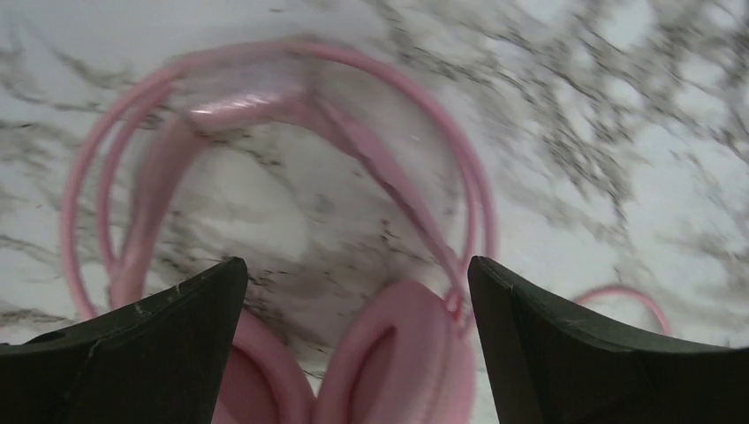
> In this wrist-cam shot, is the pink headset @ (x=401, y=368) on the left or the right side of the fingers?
right
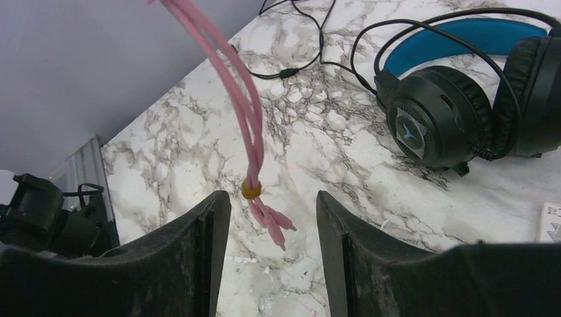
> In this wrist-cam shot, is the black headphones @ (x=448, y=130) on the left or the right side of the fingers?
right
